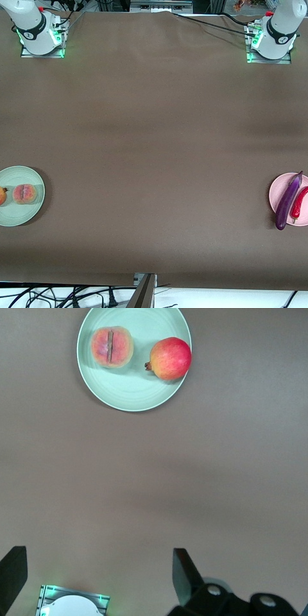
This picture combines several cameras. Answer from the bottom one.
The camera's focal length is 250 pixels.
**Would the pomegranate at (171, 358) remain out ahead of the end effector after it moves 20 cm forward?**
Yes.

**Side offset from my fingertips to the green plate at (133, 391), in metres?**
Right by 0.046 m.

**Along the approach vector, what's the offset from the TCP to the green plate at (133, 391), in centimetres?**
38.7 cm.

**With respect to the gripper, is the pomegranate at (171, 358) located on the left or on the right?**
Right.

